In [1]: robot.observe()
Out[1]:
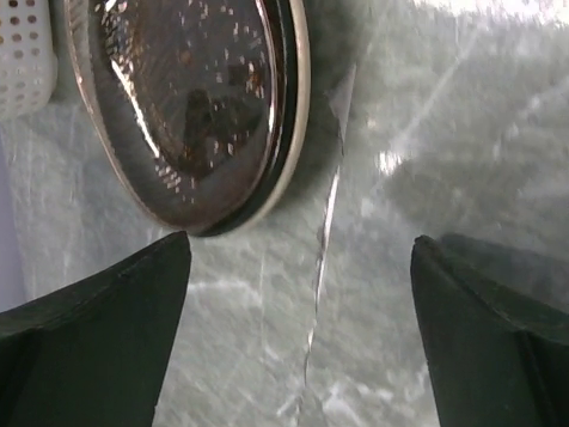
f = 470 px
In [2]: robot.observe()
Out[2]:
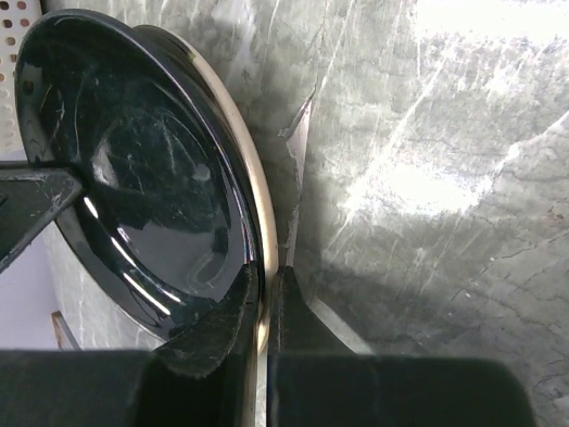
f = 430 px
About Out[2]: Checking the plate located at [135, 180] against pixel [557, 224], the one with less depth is pixel [557, 224].
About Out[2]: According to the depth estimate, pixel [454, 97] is 9.5 cm from the camera.
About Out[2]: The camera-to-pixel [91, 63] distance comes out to 16.6 cm.
